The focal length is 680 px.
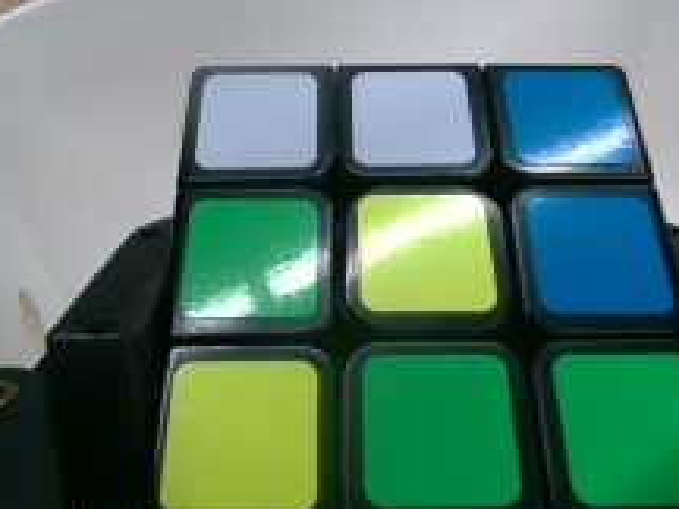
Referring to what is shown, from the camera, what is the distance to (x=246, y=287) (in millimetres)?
80

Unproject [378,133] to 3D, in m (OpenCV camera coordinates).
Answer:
(0.005, -0.016, 0.089)

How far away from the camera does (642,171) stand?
0.087 m

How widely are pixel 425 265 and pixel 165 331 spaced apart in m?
0.031

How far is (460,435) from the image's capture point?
71 mm

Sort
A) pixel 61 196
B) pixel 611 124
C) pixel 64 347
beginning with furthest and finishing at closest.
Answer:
pixel 61 196, pixel 611 124, pixel 64 347

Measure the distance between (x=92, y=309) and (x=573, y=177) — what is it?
0.060 meters

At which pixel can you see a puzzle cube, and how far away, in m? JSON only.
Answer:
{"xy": [429, 300], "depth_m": 0.079}

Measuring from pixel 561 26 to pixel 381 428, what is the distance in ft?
0.809

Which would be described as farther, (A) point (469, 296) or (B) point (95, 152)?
(B) point (95, 152)

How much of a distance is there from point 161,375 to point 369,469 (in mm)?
24

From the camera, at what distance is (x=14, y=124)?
17.9 centimetres

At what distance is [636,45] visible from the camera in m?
0.277

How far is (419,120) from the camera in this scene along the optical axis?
90mm

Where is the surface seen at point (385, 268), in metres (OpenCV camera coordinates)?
(0.005, 0.002, 0.080)

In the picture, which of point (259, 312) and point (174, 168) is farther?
point (174, 168)

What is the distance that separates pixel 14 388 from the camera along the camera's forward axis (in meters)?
0.069

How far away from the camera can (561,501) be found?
0.224ft
